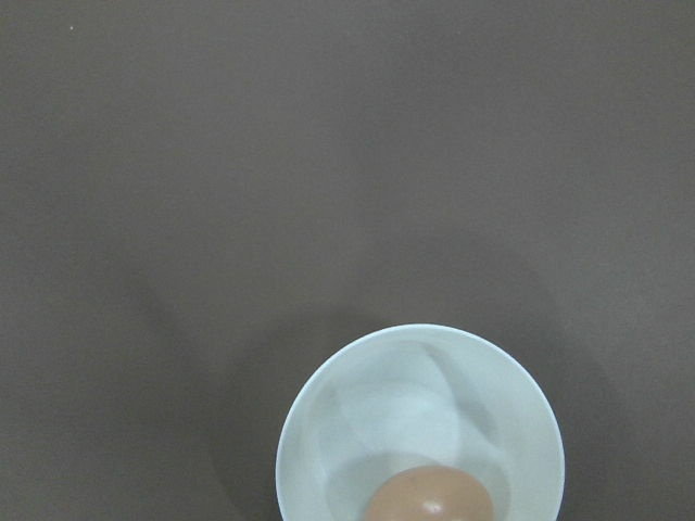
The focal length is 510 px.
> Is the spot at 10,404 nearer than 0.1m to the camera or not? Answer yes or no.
No.
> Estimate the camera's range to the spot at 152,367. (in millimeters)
246
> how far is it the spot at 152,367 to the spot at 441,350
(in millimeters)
140
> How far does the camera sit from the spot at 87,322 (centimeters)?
24.5
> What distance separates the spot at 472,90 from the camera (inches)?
10.3
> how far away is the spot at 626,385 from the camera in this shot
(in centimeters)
26.0
